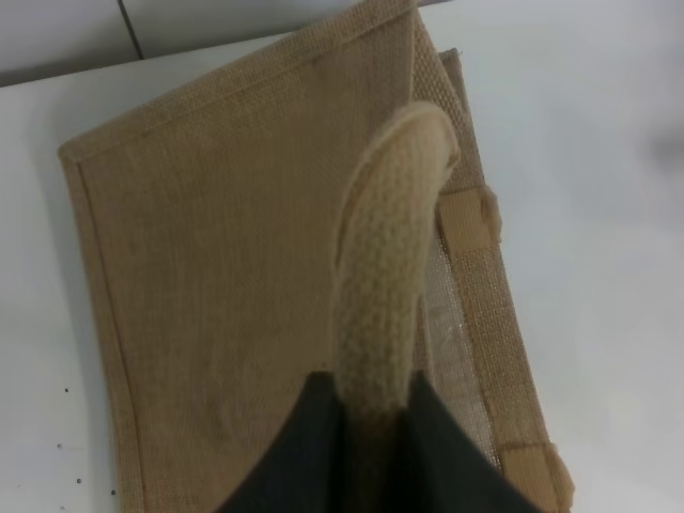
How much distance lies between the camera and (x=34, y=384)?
42.6 centimetres

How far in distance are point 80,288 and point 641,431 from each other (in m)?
0.38

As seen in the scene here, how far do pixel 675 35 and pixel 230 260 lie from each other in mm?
332

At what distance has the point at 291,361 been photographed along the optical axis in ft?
1.27

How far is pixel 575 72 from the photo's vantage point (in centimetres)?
43.6

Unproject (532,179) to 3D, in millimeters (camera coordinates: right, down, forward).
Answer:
(125, -49, 427)

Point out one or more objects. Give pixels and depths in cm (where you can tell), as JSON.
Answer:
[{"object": "bag", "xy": [215, 266], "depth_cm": 40.4}, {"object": "handle", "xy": [386, 266]}]

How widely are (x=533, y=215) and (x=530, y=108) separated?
0.235 feet

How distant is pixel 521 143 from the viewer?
429 millimetres

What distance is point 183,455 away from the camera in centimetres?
40.8

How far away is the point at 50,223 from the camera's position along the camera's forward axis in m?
0.44

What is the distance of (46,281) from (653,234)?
0.40 m

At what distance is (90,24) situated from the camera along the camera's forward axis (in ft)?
1.45

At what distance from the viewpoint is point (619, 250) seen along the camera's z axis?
0.43 metres

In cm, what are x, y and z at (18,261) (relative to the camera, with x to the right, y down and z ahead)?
(-21.4, 0.5, 43.5)
